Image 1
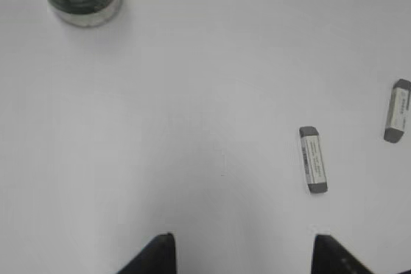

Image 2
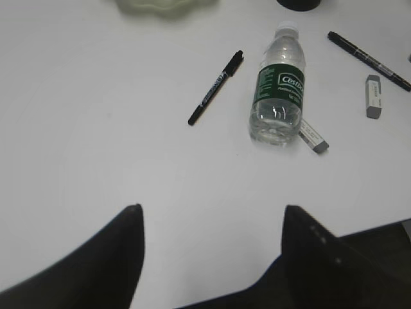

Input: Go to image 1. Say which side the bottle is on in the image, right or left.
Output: left
